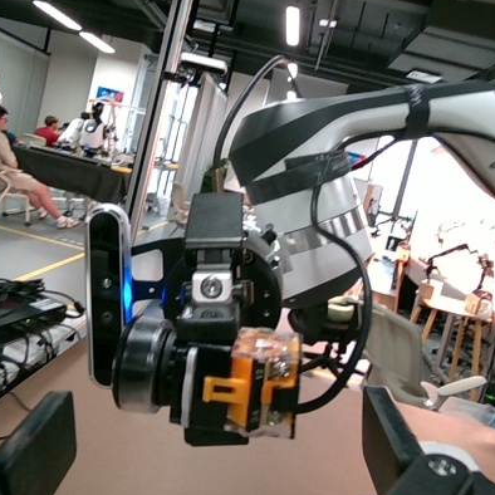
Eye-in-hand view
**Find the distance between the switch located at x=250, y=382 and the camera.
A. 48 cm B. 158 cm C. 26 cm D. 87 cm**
C

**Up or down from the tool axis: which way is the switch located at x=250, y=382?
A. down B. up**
A

